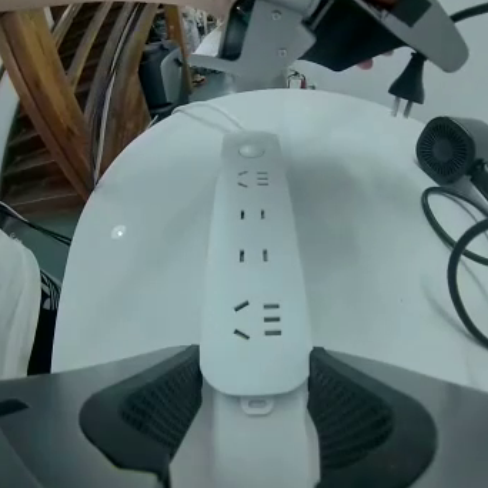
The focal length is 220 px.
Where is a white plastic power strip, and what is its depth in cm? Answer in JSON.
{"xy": [254, 346], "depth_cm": 9.5}
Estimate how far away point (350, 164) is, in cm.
21.3
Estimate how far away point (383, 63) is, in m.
0.527
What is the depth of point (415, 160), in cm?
22.2
